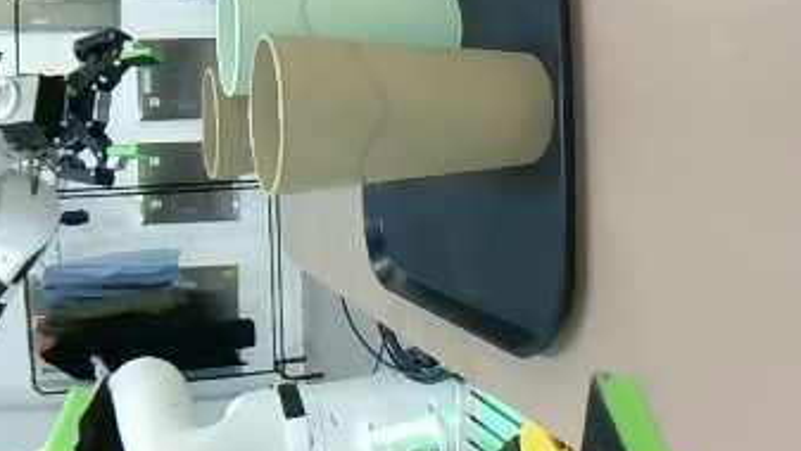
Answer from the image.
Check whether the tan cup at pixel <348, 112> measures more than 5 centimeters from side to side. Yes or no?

Yes

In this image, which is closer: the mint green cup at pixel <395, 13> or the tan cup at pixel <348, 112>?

The tan cup

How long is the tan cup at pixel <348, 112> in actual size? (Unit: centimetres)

~17.1 centimeters

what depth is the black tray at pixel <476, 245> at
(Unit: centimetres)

~56.5 centimeters

